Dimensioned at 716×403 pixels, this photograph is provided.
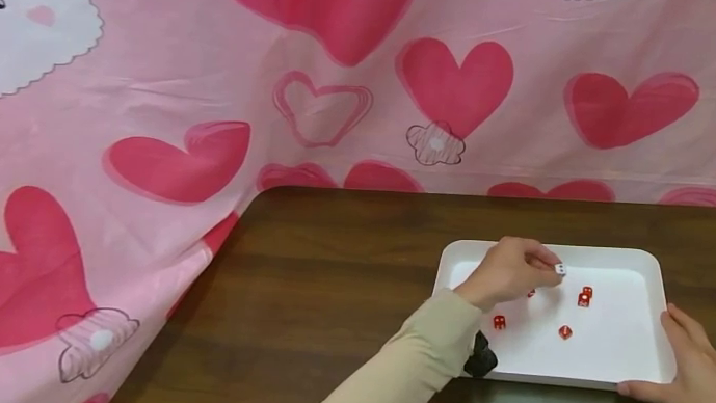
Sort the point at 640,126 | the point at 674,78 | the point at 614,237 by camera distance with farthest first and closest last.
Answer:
1. the point at 614,237
2. the point at 640,126
3. the point at 674,78

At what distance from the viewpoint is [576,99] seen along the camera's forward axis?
1.729 feet

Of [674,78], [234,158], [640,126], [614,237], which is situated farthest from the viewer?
[234,158]

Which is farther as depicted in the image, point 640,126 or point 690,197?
point 690,197

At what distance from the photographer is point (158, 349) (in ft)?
2.246

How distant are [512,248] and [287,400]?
307mm

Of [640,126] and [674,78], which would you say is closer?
[674,78]

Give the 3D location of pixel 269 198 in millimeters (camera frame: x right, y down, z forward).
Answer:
(-140, -6, 855)

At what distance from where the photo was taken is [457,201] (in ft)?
2.405

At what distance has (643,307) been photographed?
1.707 ft

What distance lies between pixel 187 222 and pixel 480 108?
40.2 cm

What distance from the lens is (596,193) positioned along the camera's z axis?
64.9 cm

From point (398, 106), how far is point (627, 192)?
0.354 m

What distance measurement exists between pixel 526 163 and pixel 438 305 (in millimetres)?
307

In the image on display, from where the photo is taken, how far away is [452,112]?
2.005 ft

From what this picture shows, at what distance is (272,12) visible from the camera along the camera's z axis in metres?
0.536

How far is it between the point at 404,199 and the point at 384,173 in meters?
0.062

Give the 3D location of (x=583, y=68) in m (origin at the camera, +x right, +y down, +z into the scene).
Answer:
(0.245, -0.165, 0.488)

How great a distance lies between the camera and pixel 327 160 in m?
0.776

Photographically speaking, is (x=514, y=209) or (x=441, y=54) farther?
(x=514, y=209)

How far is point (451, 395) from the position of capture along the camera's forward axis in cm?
52.8

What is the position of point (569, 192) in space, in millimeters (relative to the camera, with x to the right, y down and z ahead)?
(311, -13, 671)

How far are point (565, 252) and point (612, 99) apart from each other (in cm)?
22.2
